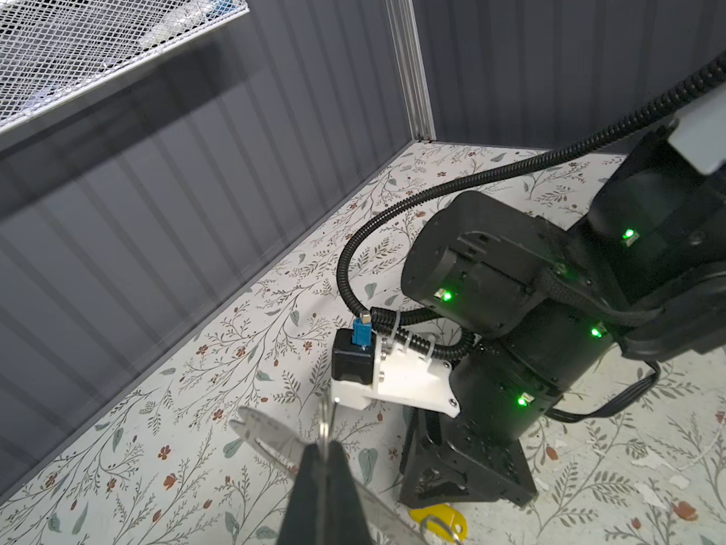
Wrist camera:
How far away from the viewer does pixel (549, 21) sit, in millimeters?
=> 594 mm.
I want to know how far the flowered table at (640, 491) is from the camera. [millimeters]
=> 299 mm.
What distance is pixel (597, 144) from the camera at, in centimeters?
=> 21.9 cm.
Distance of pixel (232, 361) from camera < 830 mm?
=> Yes.
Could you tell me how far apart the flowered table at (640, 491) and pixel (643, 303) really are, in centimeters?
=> 18.5 cm.
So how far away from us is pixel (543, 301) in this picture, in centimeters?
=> 23.0 cm.
